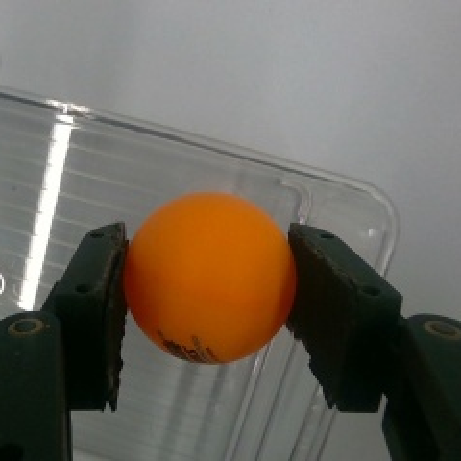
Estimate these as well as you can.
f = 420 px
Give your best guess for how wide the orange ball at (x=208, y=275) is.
It's about 35 mm across.

